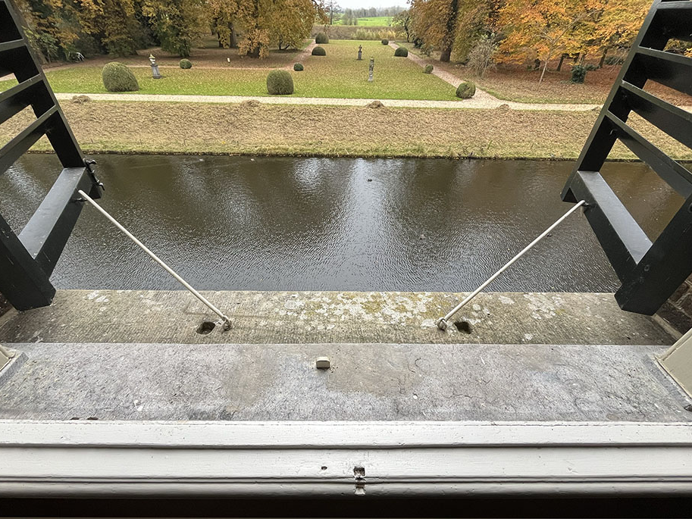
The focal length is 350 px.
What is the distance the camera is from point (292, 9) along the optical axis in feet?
53.4

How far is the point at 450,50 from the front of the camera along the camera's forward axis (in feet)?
67.0

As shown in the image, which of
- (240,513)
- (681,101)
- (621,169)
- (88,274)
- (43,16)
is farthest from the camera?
(43,16)

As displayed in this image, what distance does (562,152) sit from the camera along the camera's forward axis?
7443 millimetres

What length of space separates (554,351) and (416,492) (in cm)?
103

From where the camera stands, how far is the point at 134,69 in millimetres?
15592

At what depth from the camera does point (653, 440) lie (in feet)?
2.70

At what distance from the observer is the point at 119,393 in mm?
1208

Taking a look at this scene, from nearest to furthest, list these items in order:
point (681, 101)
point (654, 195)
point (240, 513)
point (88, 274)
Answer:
1. point (240, 513)
2. point (88, 274)
3. point (654, 195)
4. point (681, 101)

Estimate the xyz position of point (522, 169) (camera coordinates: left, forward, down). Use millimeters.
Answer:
(-3342, 6708, -1708)

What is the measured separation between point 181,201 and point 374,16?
3532 inches

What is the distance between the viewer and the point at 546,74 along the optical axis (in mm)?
17003

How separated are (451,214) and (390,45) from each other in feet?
100

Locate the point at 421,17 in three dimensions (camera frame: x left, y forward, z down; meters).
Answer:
(-3.93, 18.57, -12.77)

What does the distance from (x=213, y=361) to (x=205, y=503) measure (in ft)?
2.15

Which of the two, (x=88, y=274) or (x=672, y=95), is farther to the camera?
(x=672, y=95)

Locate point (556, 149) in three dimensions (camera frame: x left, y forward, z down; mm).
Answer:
(-4529, 7626, -2364)

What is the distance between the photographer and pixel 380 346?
152 centimetres

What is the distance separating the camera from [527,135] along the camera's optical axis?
8.52 metres

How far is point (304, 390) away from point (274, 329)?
70 centimetres

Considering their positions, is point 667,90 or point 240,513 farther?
point 667,90

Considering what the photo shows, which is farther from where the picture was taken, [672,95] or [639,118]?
[672,95]

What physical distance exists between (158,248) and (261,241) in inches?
45.8
